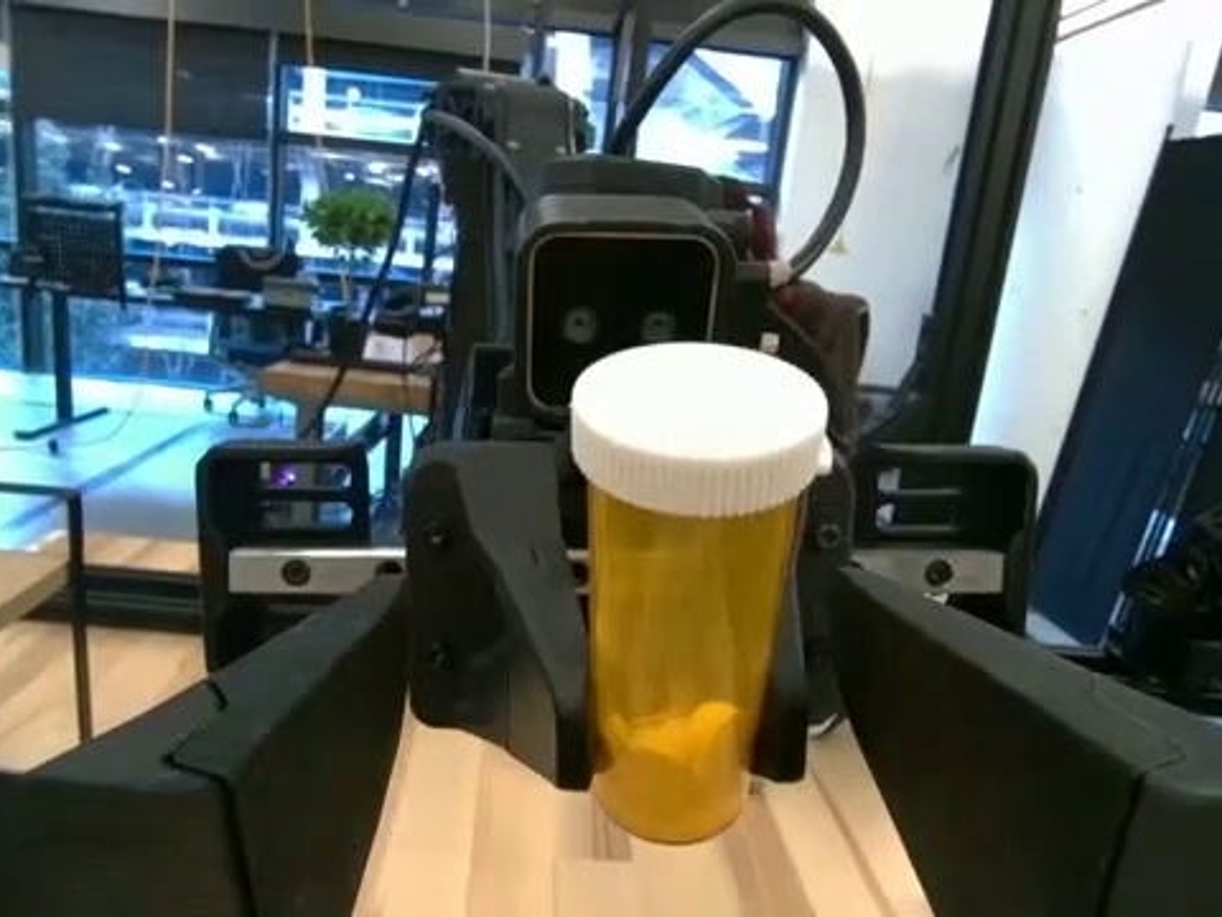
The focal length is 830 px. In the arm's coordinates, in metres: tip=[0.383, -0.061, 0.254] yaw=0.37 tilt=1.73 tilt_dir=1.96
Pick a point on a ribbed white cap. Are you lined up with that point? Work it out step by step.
Ribbed white cap: at (696, 416)
Spot straight below the gripper: (609, 683)
Gap right in the image ≈ 0.002 m
Gap up in the image ≈ -0.019 m (measured parallel to the ground, though from here the point appears above the landing spot)
Image right, in the arm's axes = (cos(yaw), sin(yaw)) = (cos(0.37), sin(0.37)) = (0.932, 0.362)
Image up, in the arm's axes = (-sin(yaw), cos(yaw)) = (-0.362, 0.932)
Move = gap right × image right + gap up × image up = 0.002 × (0.932, 0.362) + (-0.019) × (-0.362, 0.932) = (0.009, -0.017) m
Goal = tip + move = (0.383, -0.061) + (0.009, -0.017) = (0.392, -0.078) m
Length of the move = √(0.009² + (-0.017)²) = 0.019 m
Lined up (within 0.02 m)? 0.019 < 0.02, so yes
